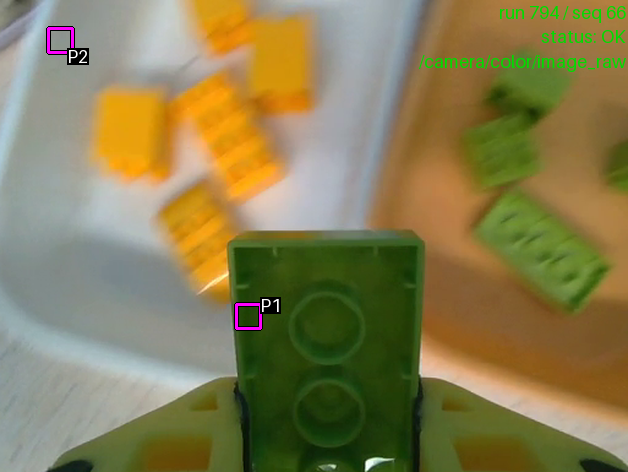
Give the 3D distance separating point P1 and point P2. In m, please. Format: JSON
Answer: {"answer_m": 0.208}
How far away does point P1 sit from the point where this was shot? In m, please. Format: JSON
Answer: {"answer_m": 0.076}
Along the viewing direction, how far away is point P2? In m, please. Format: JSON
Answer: {"answer_m": 0.221}
